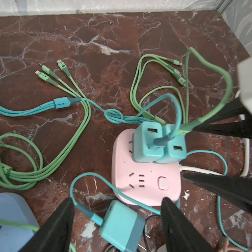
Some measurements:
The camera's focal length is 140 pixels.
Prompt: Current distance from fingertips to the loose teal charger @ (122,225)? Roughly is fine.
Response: around 0.10 m

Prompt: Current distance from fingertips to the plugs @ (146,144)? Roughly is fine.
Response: around 0.08 m

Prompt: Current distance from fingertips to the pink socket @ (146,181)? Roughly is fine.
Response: around 0.11 m

